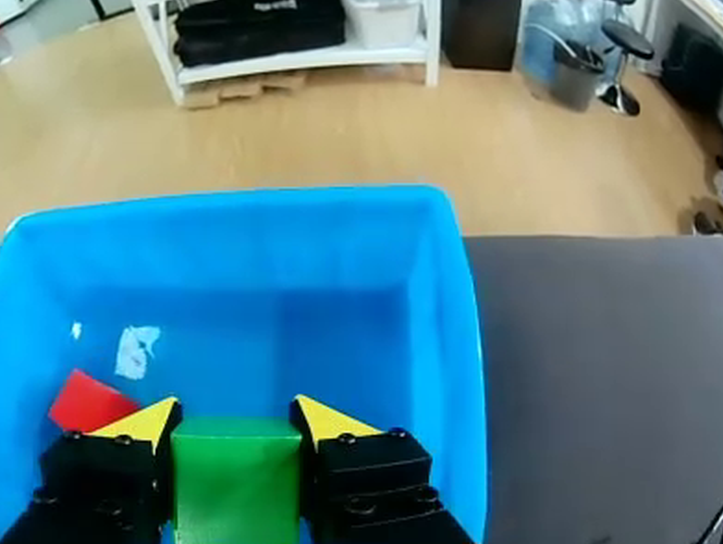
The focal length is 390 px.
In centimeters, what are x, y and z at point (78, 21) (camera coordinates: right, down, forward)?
(-218.4, -216.7, 213.2)

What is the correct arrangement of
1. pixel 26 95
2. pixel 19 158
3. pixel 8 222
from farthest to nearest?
pixel 26 95, pixel 19 158, pixel 8 222

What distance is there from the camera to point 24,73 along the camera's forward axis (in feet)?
6.121

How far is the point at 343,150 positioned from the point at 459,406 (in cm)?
125.1

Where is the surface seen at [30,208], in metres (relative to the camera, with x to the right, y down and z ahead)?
(-1.324, -0.267, 1.162)

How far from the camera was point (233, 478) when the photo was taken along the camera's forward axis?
0.083 m

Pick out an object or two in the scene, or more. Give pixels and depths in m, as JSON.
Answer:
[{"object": "blue box", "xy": [289, 304], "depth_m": 0.205}]

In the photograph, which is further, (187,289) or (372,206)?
(187,289)

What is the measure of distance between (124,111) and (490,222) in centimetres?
161.0

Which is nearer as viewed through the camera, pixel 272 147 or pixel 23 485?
pixel 23 485

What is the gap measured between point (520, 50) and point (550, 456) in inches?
76.37

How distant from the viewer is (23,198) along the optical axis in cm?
119.2

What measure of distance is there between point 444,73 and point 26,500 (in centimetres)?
183.1

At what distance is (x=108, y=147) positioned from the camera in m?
1.339

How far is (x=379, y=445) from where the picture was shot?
0.282 feet

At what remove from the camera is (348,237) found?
0.568ft

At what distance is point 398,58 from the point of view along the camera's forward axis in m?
1.405

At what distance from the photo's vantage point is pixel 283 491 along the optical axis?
0.086 meters
